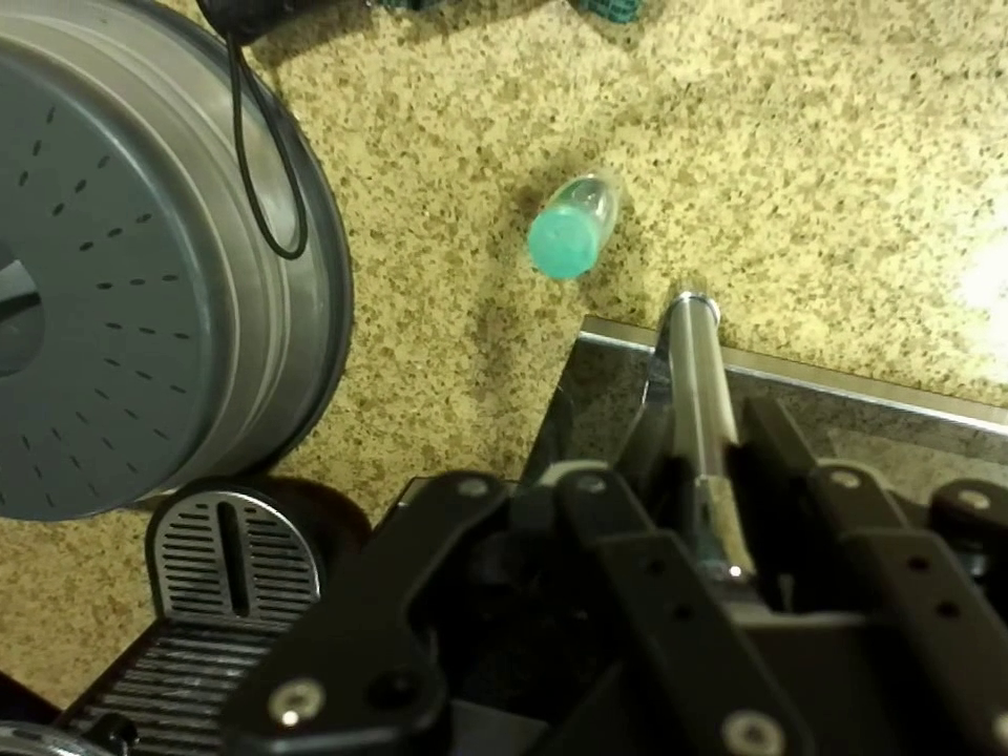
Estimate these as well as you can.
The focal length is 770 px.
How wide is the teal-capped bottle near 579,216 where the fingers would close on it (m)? 0.023 metres.
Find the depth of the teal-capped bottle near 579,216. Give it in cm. 25.0 centimetres.
